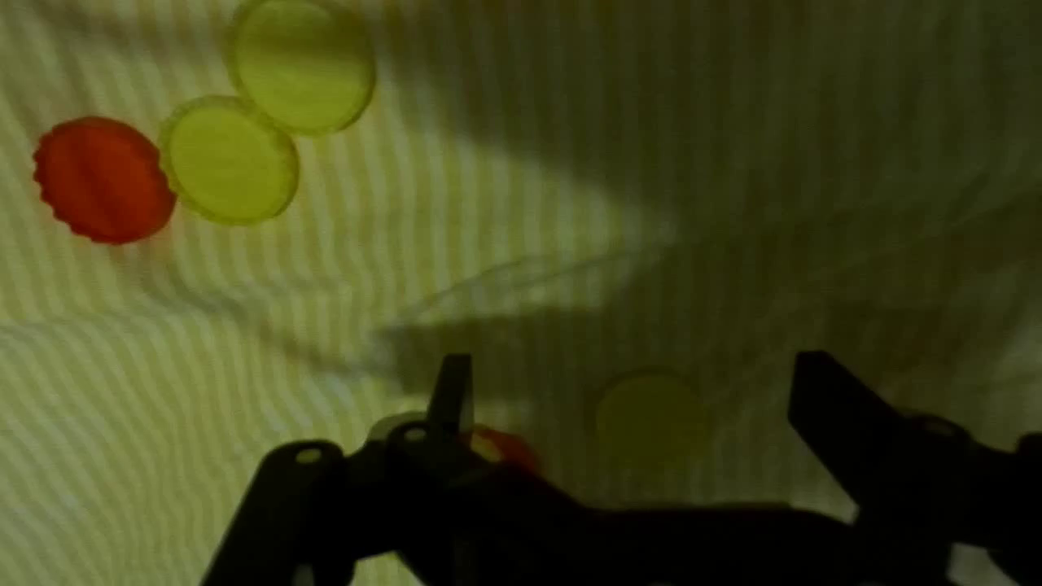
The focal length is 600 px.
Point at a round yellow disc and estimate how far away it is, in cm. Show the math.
Position in the image: (649, 409)
Edge pixels: (596, 421), (702, 421)
Span in the image = 702 - 596 = 106 px
Physical span ≈ 3.1 cm
Depth = focal length · physical span / span in the image = 600 · 3.1 / 106 = 17.5 cm
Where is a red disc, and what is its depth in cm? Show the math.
Position in the image: (99, 177)
Edge pixels: (80, 119), (124, 242)
Span in the image = √((124 - 80)² + (242 - 119)²) = 131 px
Physical span ≈ 3.2 cm
Depth = focal length · physical span / span in the image = 600 · 3.2 / 131 = 14.7 cm
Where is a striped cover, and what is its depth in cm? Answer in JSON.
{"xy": [689, 188], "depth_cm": 14.8}
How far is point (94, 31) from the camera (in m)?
0.143
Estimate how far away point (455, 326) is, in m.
0.172
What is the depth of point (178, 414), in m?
0.194
